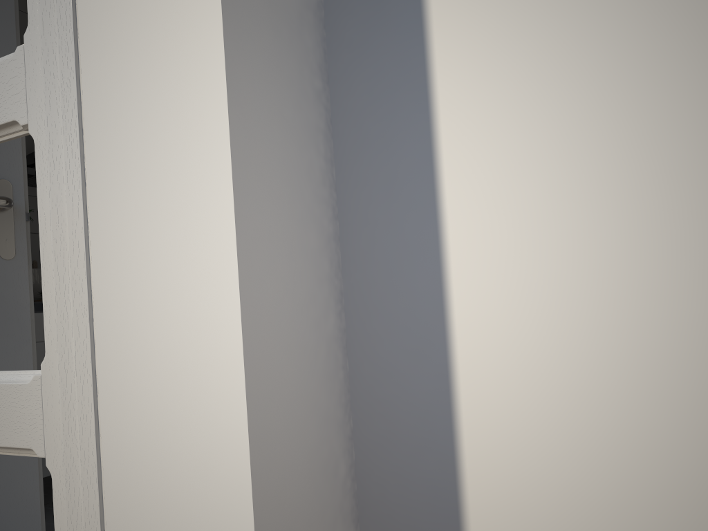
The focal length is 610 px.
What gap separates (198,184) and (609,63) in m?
0.44

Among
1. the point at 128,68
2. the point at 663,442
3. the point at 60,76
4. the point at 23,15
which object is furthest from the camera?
the point at 23,15

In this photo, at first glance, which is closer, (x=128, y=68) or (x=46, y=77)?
(x=128, y=68)

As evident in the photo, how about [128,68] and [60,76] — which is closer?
[128,68]

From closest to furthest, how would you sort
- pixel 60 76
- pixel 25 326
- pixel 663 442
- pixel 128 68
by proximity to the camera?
pixel 663 442, pixel 128 68, pixel 60 76, pixel 25 326

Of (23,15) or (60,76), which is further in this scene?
(23,15)

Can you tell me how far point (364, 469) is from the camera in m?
0.76

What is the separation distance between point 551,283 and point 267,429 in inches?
13.1

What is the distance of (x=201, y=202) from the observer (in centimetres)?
61

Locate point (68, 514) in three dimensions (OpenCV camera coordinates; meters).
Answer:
(-0.33, 0.26, 0.70)

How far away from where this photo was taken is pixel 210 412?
60 centimetres

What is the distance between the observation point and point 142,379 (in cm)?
64

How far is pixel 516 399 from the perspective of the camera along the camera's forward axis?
0.67 meters

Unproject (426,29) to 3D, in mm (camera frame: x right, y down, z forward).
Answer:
(85, -305, 718)

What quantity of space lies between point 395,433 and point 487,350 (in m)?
0.15

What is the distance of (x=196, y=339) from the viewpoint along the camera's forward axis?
24.0 inches

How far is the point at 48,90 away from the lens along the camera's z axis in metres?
0.71

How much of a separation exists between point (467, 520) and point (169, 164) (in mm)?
508

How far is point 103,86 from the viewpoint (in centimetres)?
67

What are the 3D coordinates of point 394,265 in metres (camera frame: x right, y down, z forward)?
(0.05, -0.03, 0.74)

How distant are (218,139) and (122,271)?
0.60ft

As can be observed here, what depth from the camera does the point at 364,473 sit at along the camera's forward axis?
76cm

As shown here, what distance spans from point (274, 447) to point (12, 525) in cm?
138
